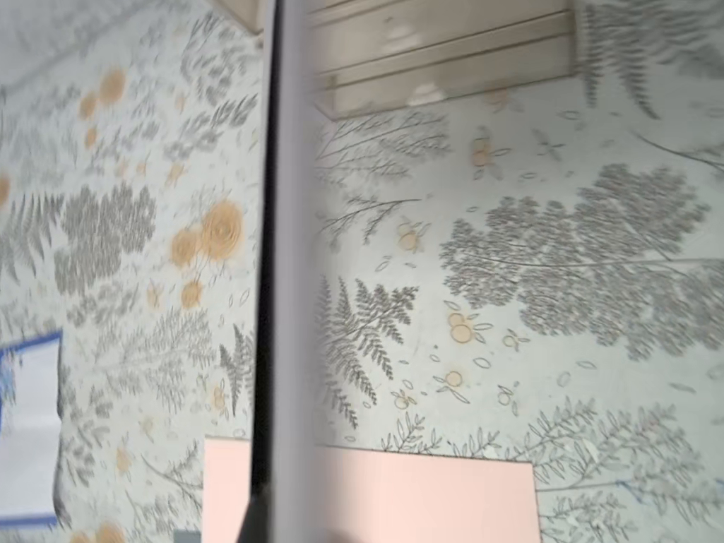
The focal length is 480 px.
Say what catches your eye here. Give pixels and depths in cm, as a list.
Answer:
- similar blue-bordered sheet [24,429]: 43.6 cm

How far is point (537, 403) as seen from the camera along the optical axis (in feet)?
0.887

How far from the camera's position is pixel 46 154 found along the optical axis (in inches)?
19.01

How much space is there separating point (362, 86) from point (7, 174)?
0.490 metres

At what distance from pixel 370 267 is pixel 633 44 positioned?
0.579 ft

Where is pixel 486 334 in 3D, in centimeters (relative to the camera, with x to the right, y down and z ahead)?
(6.5, 3.2, 28.3)

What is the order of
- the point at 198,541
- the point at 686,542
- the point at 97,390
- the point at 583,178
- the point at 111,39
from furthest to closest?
1. the point at 111,39
2. the point at 97,390
3. the point at 198,541
4. the point at 583,178
5. the point at 686,542

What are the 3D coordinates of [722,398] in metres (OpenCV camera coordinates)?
(0.153, 0.051, 0.244)

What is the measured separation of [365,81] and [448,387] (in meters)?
0.172

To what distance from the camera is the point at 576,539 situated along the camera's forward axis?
25.7 centimetres

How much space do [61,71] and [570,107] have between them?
1.712 feet

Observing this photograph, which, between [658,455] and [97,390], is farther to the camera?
[97,390]

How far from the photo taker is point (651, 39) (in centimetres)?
27.0

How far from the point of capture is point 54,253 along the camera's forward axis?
0.453 metres

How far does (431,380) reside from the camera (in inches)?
11.47

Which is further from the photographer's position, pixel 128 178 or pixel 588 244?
pixel 128 178

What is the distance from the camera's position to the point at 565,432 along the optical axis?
264 millimetres

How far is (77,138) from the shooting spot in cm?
46.3
